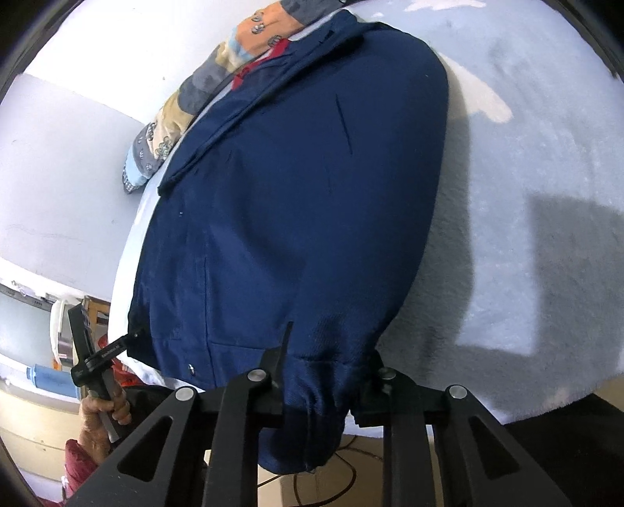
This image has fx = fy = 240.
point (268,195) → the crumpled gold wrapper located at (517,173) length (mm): No crumpled gold wrapper in view
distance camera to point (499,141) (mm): 88
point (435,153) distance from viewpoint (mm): 99
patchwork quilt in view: Yep
